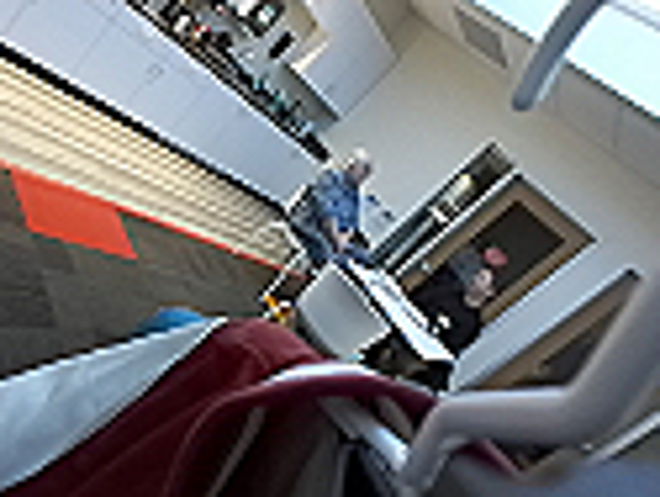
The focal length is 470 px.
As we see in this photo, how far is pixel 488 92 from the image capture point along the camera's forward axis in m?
5.435

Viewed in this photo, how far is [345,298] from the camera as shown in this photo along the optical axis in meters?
2.514

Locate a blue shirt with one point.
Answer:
[335,214]

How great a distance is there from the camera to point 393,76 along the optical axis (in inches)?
230.02

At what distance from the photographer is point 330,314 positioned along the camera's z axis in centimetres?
253.5

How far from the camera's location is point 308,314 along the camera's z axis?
2561mm

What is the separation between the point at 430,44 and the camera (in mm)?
5770
